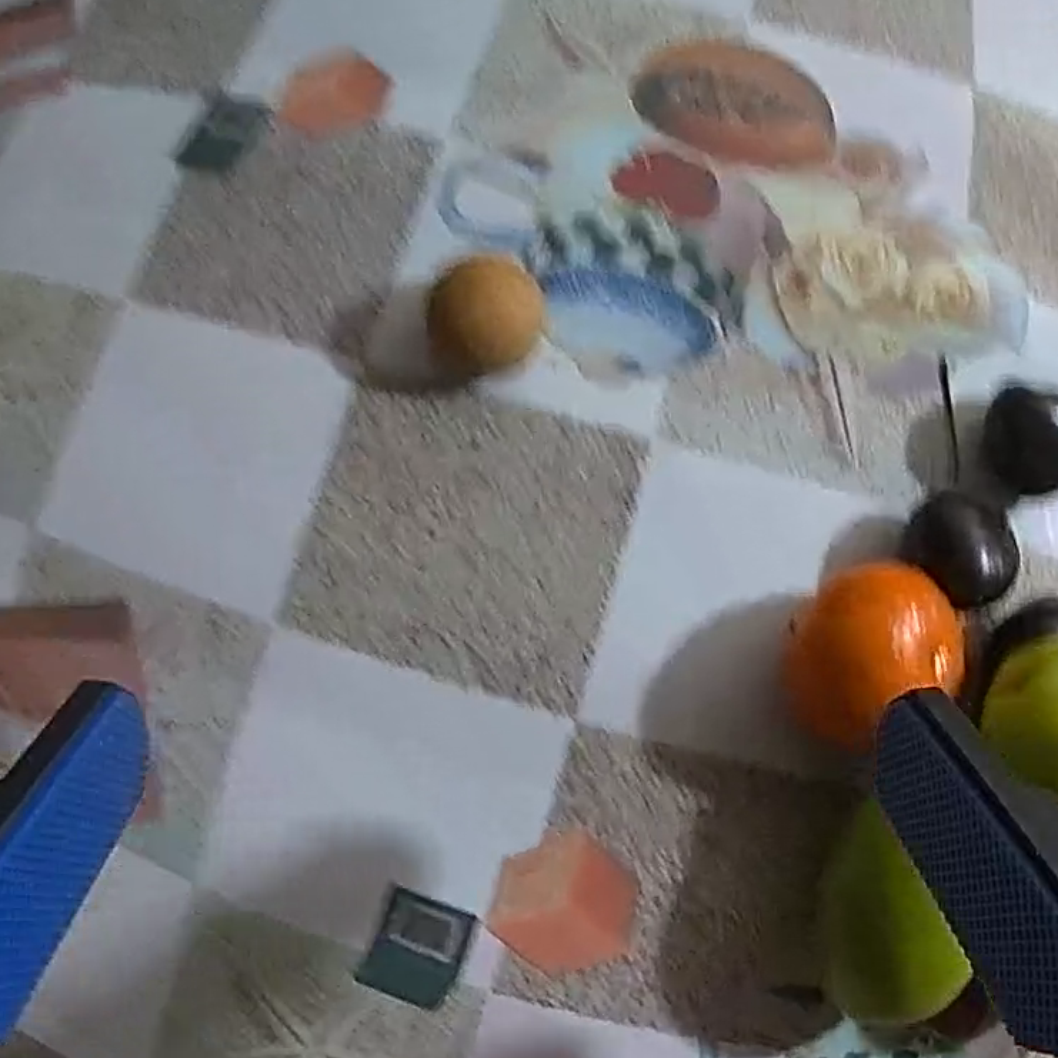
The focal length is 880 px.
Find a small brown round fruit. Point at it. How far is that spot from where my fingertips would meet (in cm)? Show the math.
Where the fingertips would meet: pixel (501, 660), depth: about 13.1 cm
Small brown round fruit: pixel (484, 311), depth: about 17.6 cm
Ahead = object depth - fingertip depth = 17.6 - 13.1 = 4.5 cm
Right of the fingertips: about -0.3 cm
Down from the fingertips: about -5.9 cm
Total distance = sqrt(ahead^2 + right^2 + down^2) = sqrt(4.5^2 + (-0.3)^2 + (-5.9)^2) = 7.4 cm
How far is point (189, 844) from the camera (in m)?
0.168
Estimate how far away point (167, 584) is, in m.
0.185
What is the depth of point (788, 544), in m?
0.181
